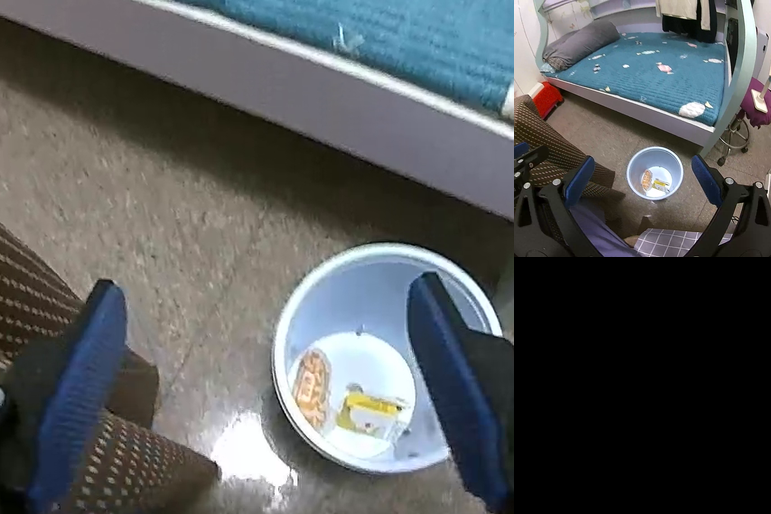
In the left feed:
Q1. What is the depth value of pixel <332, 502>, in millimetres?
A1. 738

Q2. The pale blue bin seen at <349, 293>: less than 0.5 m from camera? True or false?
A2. false

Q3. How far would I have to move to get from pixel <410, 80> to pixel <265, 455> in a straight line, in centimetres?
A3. 54.2

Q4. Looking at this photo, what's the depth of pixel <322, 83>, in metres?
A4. 0.562

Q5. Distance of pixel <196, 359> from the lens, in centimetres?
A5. 82.3

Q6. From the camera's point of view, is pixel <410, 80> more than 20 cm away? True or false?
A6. true

